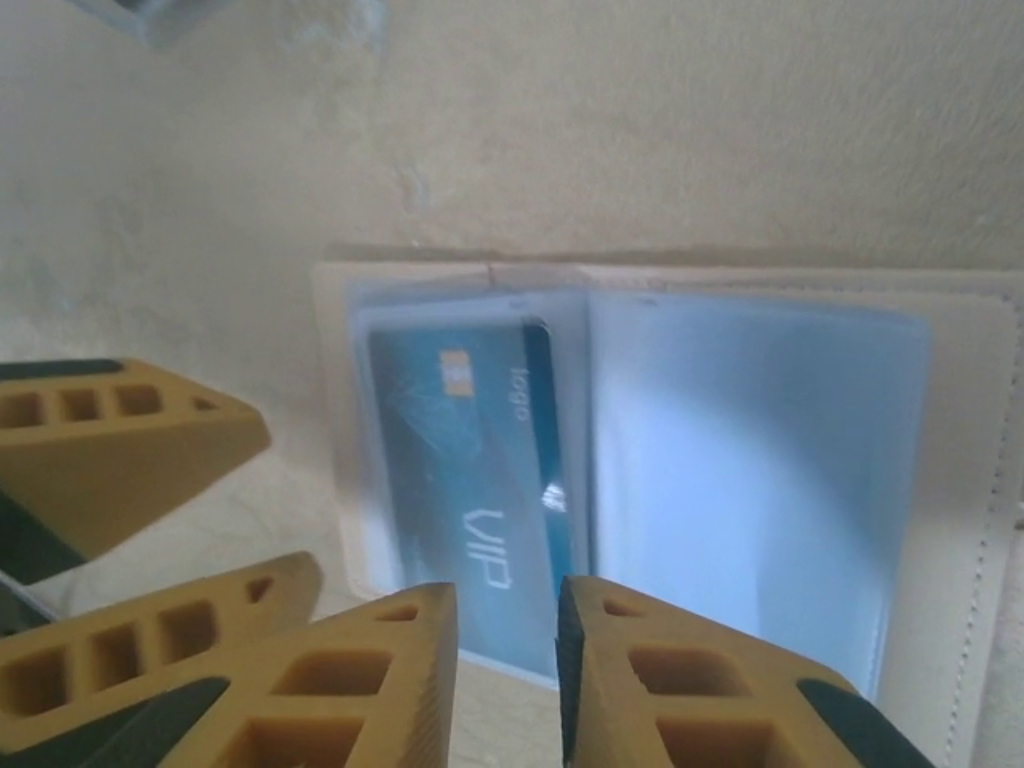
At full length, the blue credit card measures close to 3 inches.
